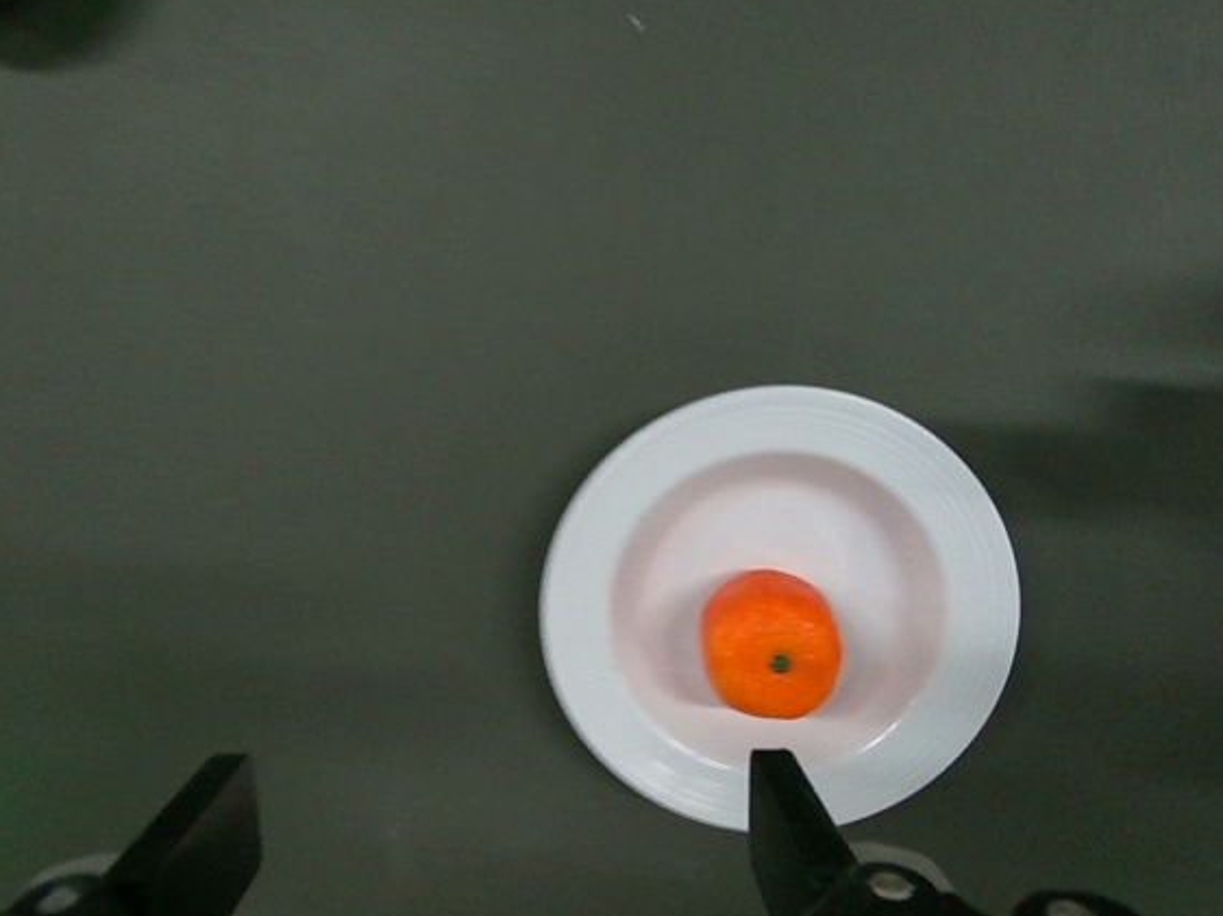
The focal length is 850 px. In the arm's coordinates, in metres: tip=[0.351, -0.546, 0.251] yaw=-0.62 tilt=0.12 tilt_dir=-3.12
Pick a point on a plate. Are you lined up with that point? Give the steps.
Plate: at (817, 484)
Spot straight below the gripper: (585, 541)
Error right in the image ≈ 0.108 m
Error up in the image ≈ 0.024 m
Image right, in the arm's axes = (cos(yaw), sin(yaw)) = (cos(-0.62), sin(-0.62)) = (0.814, -0.581)
Image up, in the arm's axes = (-sin(yaw), cos(yaw)) = (0.581, 0.814)
Move = error right * image right + error up * image up = 0.108 * (0.814, -0.581) + 0.024 * (0.581, 0.814) = (0.102, -0.043) m
New position = tip + move = (0.351, -0.546) + (0.102, -0.043) = (0.453, -0.589) m
Length of the move = sqrt(0.102^2 + (-0.043)^2) = 0.111 m
Lined up (within 0.02 m)? 0.111 >= 0.02, so no
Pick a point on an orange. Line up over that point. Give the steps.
Orange: at (773, 647)
Spot straight below the gripper: (585, 541)
Error right in the image ≈ 0.081 m
Error up in the image ≈ -0.037 m
Image right, in the arm's axes = (cos(yaw), sin(yaw)) = (cos(-0.62), sin(-0.62)) = (0.814, -0.581)
Image up, in the arm's axes = (-sin(yaw), cos(yaw)) = (0.581, 0.814)
Move = error right * image right + error up * image up = 0.081 * (0.814, -0.581) + (-0.037) * (0.581, 0.814) = (0.044, -0.077) m
New position = tip + move = (0.351, -0.546) + (0.044, -0.077) = (0.395, -0.623) m
Length of the move = sqrt(0.044^2 + (-0.077)^2) = 0.089 m
Lined up to begin with (within 0.02 m)? 0.089 >= 0.02, so no
